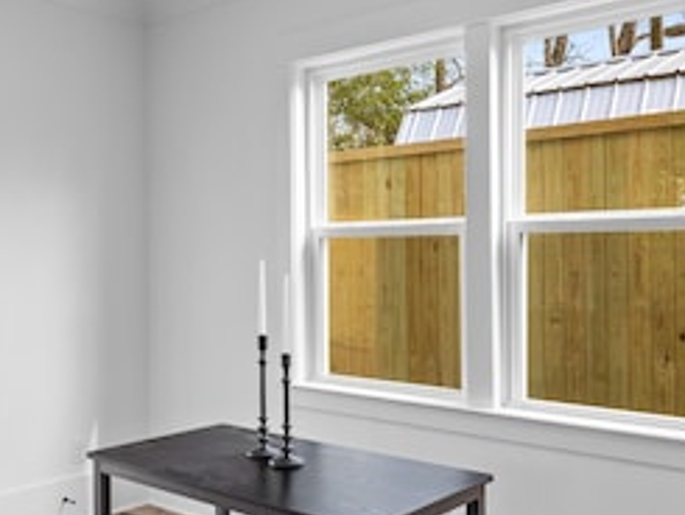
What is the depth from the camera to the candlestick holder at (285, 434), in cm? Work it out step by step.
Edge pixels: (287, 351), (286, 470)
Actual span parallel to the image plane ~ 34.1 cm
Span in the image = sqrt((287 - 286)**2 + (470 - 351)**2) = 119 px
Focal length ~ 880 px
Depth = focal length * actual span / span in the image = 880 * 34.1 / 119 = 252.2 cm
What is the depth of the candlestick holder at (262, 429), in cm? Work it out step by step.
Edge pixels: (268, 335), (260, 461)
Actual span parallel to the image plane ~ 37.6 cm
Span in the image = sqrt((268 - 260)**2 + (461 - 335)**2) = 126 px
Depth = focal length * actual span / span in the image = 880 * 37.6 / 126 = 262.6 cm
